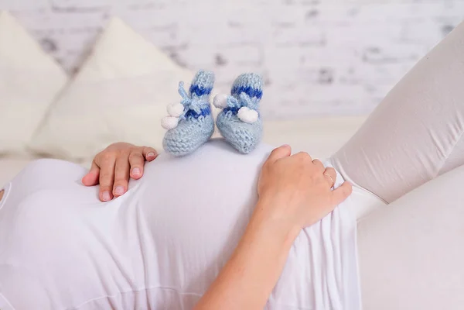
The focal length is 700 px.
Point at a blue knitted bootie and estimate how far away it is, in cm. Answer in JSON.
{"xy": [189, 117], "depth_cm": 85.0}
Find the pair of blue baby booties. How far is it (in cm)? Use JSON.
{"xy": [200, 116], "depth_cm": 84.9}
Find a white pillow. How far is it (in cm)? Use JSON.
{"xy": [113, 97], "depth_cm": 128.8}
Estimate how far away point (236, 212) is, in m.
0.786
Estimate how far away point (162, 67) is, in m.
1.341
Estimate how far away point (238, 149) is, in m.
0.833
